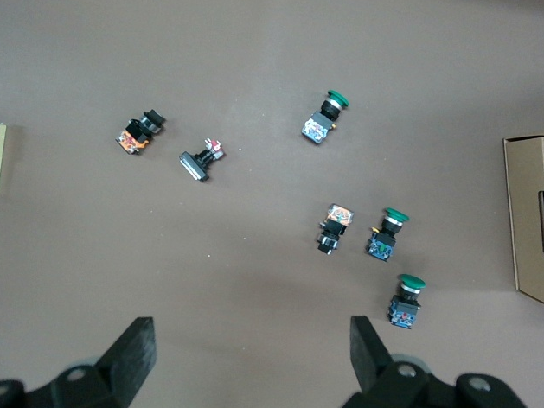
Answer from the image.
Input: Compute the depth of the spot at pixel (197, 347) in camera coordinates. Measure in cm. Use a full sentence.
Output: The distance between the lens and the spot at pixel (197, 347) is 57.3 centimetres.
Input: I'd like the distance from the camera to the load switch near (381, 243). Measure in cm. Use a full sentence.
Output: The camera is separated from the load switch near (381, 243) by 50.7 centimetres.
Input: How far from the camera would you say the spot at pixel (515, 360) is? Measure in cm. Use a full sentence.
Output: Measured from the camera, the spot at pixel (515, 360) is 52.8 centimetres away.
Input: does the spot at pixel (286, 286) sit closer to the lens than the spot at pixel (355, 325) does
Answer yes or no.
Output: no
